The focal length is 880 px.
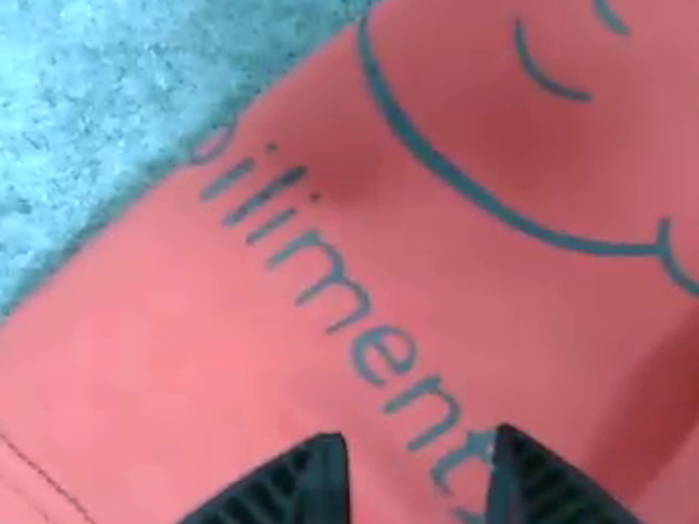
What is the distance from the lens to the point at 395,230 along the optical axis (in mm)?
165

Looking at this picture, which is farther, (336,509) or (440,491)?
(440,491)

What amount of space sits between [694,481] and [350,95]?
9.5 centimetres

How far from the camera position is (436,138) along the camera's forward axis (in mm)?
161

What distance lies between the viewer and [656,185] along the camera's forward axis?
0.158m

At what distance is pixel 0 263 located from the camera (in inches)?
7.20

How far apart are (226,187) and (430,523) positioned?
0.077 meters

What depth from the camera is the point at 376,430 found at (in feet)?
0.567

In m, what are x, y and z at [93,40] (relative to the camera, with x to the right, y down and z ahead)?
(-0.048, -0.041, 0.172)

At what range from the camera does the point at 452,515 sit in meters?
0.174

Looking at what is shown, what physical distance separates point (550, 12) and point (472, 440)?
8.1 cm

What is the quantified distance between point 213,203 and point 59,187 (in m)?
0.033

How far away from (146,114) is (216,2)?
25 mm

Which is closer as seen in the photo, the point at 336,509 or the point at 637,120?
the point at 336,509

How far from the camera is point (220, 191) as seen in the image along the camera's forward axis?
0.547 feet

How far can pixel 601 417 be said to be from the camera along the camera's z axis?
0.168 metres

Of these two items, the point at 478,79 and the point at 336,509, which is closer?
the point at 336,509

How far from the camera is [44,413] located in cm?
17.8

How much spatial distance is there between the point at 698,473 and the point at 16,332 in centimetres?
13.3

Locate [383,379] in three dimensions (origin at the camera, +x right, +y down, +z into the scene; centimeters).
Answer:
(0.7, 2.3, 17.1)

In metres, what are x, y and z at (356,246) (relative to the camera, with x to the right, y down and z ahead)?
(0.001, -0.003, 0.166)
